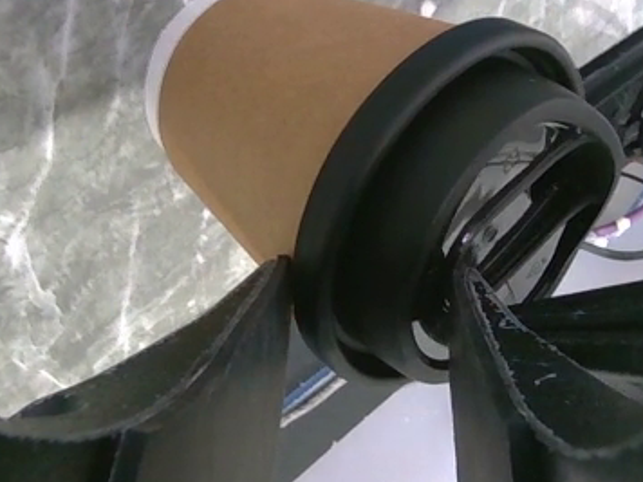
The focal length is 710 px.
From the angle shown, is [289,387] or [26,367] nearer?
[26,367]

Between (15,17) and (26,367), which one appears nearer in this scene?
(15,17)

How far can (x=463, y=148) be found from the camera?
0.410 feet

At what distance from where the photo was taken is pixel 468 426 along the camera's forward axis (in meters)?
0.097

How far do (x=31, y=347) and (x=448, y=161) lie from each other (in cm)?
14.7

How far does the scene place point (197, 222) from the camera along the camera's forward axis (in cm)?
23.4

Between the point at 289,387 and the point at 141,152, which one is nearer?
the point at 141,152

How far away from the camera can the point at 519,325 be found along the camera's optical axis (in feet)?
0.347

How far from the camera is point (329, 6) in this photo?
0.533 ft

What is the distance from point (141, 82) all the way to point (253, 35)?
4.5 cm

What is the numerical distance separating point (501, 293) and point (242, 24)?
0.289ft

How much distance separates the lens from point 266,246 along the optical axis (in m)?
0.151

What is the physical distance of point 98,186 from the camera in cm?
20.3

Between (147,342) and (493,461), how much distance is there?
189 millimetres

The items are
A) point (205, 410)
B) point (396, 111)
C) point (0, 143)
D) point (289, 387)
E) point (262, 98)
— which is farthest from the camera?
point (289, 387)

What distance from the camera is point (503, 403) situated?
76mm

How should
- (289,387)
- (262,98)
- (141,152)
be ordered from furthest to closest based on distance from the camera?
(289,387)
(141,152)
(262,98)

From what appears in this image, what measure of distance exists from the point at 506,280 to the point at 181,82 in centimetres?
9.3

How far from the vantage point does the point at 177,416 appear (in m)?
0.075

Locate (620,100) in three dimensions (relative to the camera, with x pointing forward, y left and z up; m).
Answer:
(0.374, -0.166, 0.078)

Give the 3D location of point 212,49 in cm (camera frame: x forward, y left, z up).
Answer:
(17.1, 2.6, 4.6)

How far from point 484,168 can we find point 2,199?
12.4 cm

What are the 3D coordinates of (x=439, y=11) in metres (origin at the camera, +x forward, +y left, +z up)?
(0.258, -0.044, 0.086)
